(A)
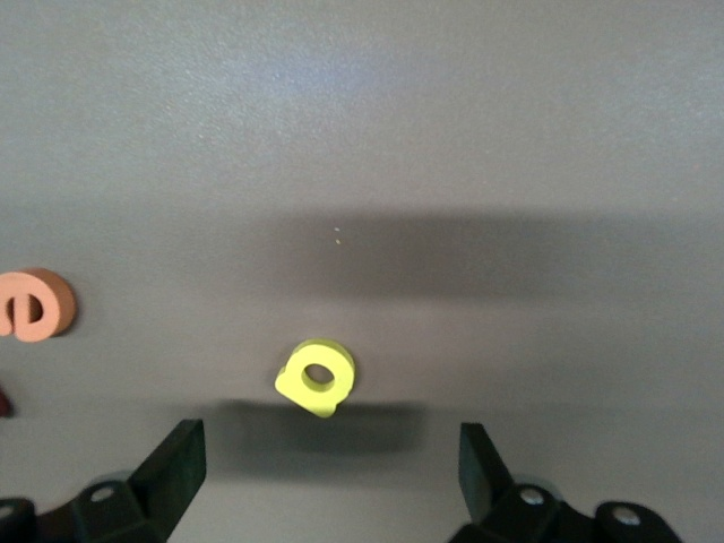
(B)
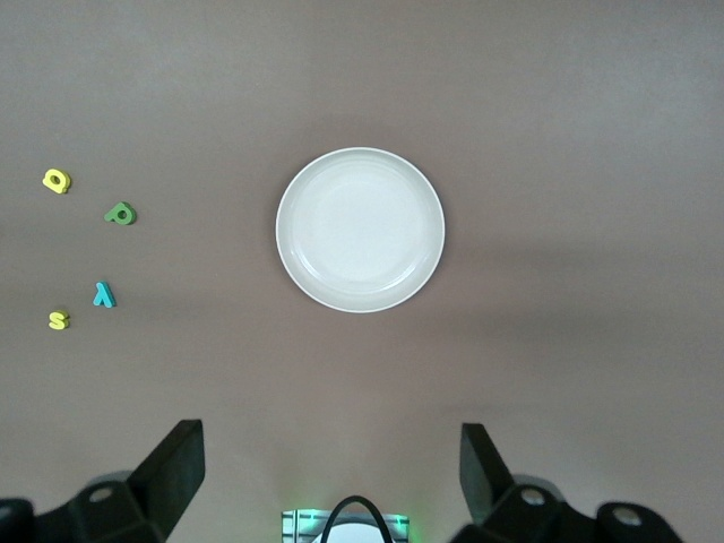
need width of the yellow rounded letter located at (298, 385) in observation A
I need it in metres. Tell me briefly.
Just about 0.025 metres.
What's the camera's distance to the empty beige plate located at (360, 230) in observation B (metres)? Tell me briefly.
It's 0.536 metres away.
